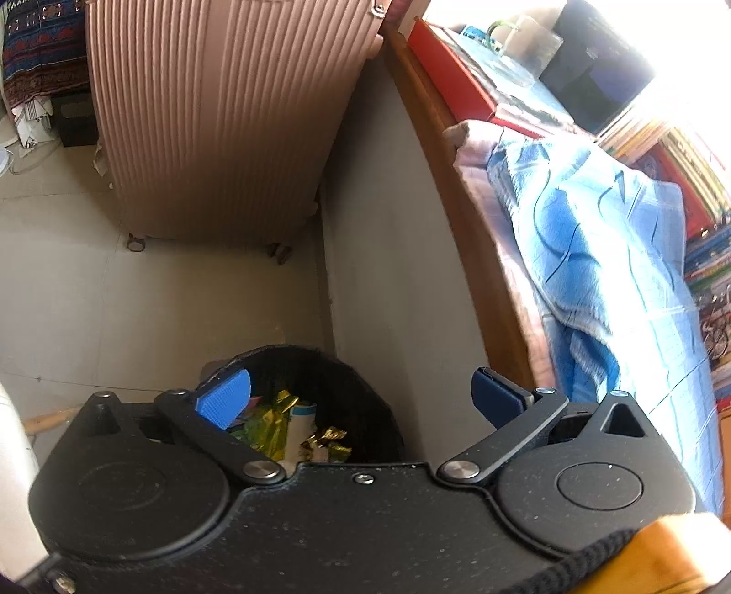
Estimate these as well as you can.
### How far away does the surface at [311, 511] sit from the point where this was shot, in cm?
4.9

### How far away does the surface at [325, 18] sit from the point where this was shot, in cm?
37.5

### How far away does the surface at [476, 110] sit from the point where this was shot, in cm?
32.6

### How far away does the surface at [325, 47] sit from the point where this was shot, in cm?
42.2

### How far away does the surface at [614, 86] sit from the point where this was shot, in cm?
35.0

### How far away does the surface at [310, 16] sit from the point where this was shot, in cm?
37.0

